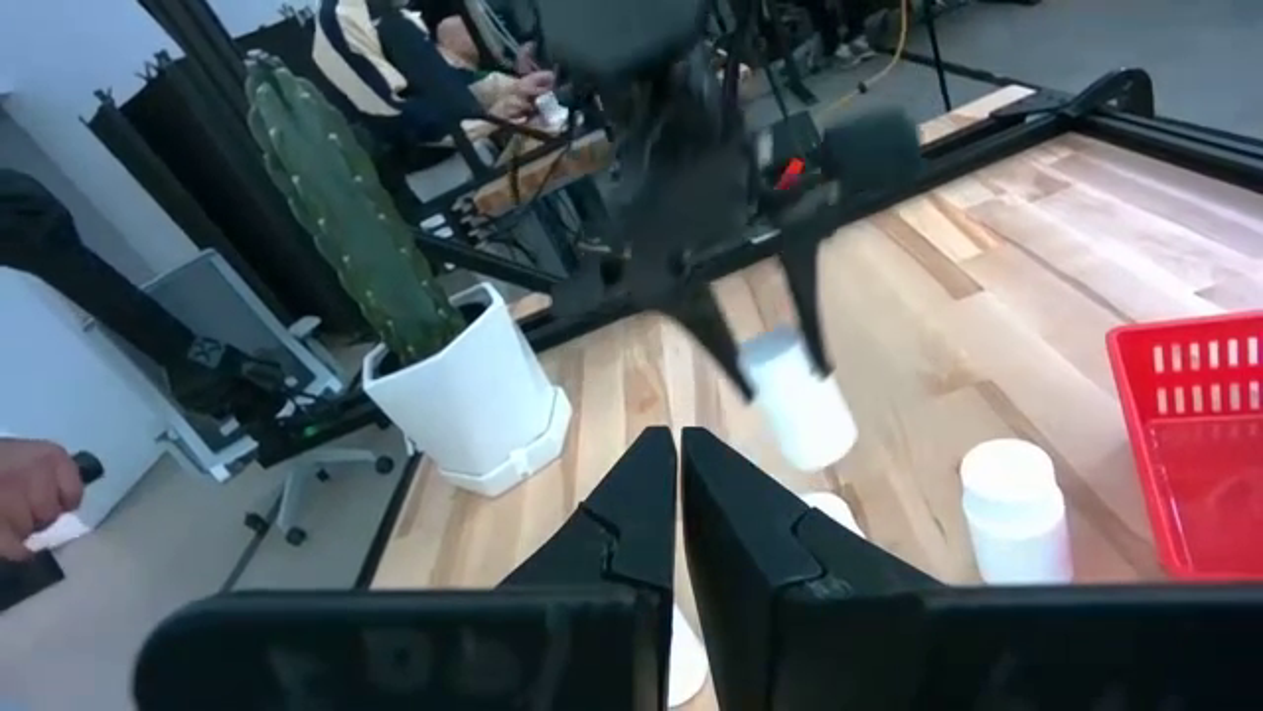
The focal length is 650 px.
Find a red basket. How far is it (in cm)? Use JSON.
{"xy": [1187, 364], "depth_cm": 31.5}
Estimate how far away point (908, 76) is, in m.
3.539
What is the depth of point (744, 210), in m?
0.294
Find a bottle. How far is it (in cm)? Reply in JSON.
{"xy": [1015, 502], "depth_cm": 26.5}
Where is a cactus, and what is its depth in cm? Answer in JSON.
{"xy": [318, 160], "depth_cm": 43.8}
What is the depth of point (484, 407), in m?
0.517
